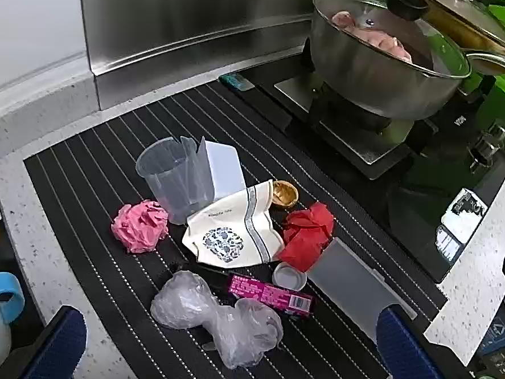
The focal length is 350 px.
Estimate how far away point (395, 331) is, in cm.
9.1
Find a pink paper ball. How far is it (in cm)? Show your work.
Position in the image: (140, 225)
Edges: (122, 244), (160, 206)
Span in the image = sqrt((160 - 122)^2 + (244 - 206)^2) = 54 px
Actual span ≈ 5.0 cm
Distance = focal length * actual span / span in the image = 350 * 5.0 / 54 = 32.4 cm
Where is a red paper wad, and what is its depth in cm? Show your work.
Position in the image: (306, 235)
Edges: (289, 264), (321, 203)
Span in the image = sqrt((321 - 289)^2 + (264 - 203)^2) = 69 px
Actual span ≈ 6.5 cm
Distance = focal length * actual span / span in the image = 350 * 6.5 / 69 = 33.0 cm
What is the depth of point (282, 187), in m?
0.388
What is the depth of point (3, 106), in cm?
35.6
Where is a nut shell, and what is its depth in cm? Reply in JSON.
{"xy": [283, 194], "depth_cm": 38.6}
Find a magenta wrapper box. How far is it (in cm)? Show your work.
Position in the image: (274, 295)
Edges: (230, 283), (310, 308)
Span in the image = sqrt((310 - 230)^2 + (308 - 283)^2) = 84 px
Actual span ≈ 7.5 cm
Distance = focal length * actual span / span in the image = 350 * 7.5 / 84 = 31.2 cm
